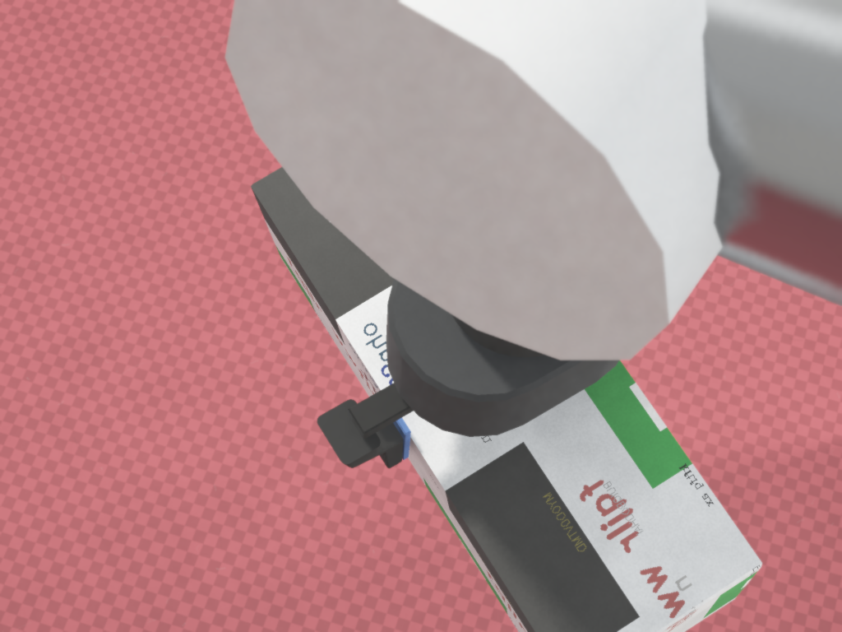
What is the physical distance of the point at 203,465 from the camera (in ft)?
5.013

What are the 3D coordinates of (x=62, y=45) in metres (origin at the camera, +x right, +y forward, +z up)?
(-0.397, 1.748, 0.299)

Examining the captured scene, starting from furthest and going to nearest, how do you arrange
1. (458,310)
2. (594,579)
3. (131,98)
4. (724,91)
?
(131,98), (594,579), (458,310), (724,91)

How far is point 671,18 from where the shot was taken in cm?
26.3

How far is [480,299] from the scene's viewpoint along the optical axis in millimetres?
324

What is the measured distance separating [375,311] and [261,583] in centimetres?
100.1

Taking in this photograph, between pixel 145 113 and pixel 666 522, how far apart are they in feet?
4.289

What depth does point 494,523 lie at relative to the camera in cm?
49.2

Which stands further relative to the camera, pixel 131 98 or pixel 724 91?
pixel 131 98

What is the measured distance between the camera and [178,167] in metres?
1.678

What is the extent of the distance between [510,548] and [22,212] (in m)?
1.259

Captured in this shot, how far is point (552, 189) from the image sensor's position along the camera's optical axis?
272 mm

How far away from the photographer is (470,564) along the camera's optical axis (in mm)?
1484

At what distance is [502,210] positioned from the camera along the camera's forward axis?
28.8cm

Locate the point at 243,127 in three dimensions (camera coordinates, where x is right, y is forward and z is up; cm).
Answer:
(-19.1, 170.1, 20.3)

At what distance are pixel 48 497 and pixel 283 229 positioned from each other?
1052 millimetres

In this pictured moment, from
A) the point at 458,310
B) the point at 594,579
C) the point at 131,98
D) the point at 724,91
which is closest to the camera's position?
the point at 724,91

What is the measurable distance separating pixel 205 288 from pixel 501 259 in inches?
52.38

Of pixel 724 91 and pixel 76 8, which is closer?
pixel 724 91

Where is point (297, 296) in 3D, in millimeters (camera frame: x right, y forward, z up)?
(-126, 1610, 20)

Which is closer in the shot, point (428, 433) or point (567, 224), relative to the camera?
point (567, 224)

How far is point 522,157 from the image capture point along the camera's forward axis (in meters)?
0.269
